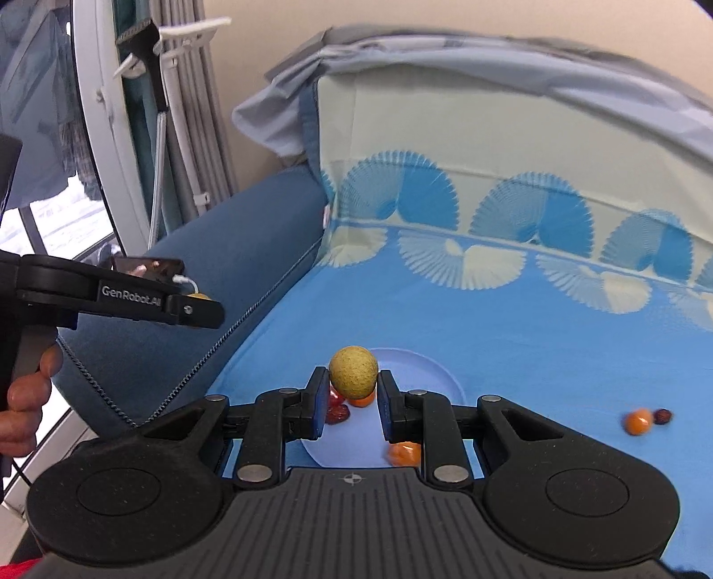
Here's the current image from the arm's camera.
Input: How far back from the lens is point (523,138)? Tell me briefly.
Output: The photo places point (523,138) at a depth of 543mm.
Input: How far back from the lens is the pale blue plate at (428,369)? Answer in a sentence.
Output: The photo places the pale blue plate at (428,369) at a depth of 422mm.
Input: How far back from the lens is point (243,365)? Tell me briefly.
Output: The photo places point (243,365) at a depth of 455mm.
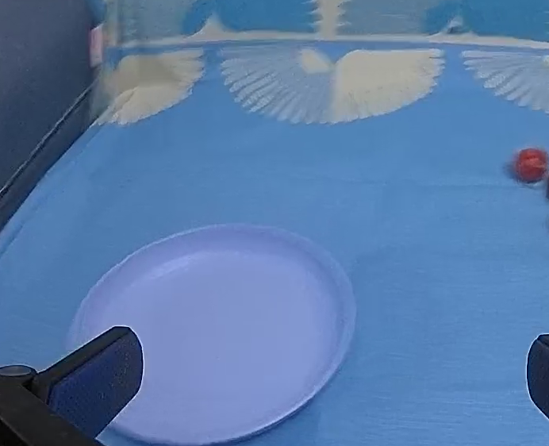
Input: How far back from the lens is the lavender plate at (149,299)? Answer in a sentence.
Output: The photo places the lavender plate at (149,299) at a depth of 448mm.
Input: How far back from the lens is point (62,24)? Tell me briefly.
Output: The photo places point (62,24) at a depth of 675mm.
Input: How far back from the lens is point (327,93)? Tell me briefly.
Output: The photo places point (327,93) at a depth of 667mm.
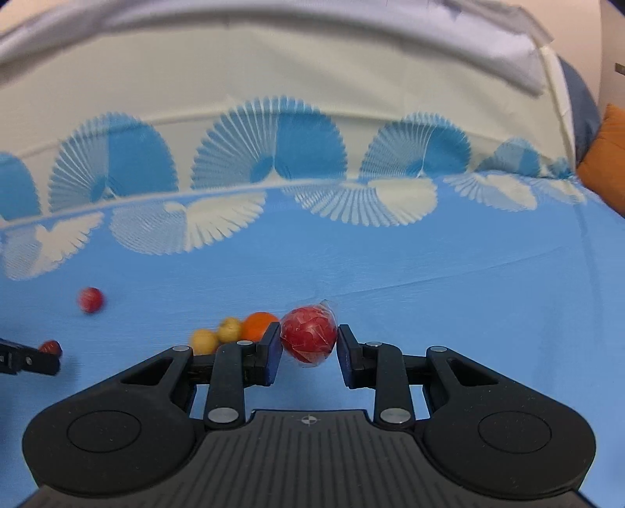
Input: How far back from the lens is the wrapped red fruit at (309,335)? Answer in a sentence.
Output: The photo places the wrapped red fruit at (309,335) at a depth of 127mm.
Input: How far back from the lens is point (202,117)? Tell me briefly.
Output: The photo places point (202,117) at a depth of 414mm.
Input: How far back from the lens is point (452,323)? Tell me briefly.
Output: The photo places point (452,323) at a depth of 266mm.
